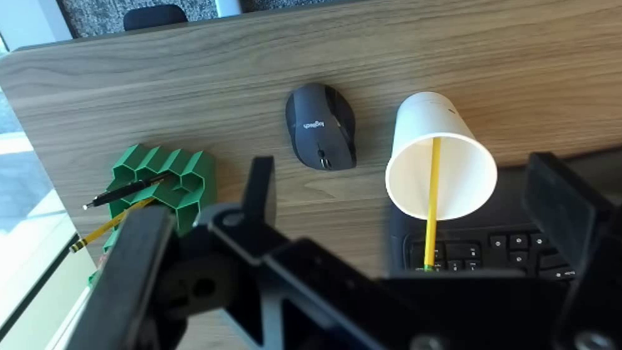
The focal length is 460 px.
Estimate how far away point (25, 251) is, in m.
1.603
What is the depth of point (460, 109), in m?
0.473
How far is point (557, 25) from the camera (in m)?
0.422
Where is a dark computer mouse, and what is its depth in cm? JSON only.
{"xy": [321, 121], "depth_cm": 45.2}
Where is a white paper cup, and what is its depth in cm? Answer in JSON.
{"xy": [429, 119], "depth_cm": 40.3}
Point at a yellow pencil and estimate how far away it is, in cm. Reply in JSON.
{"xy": [81, 245], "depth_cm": 44.9}
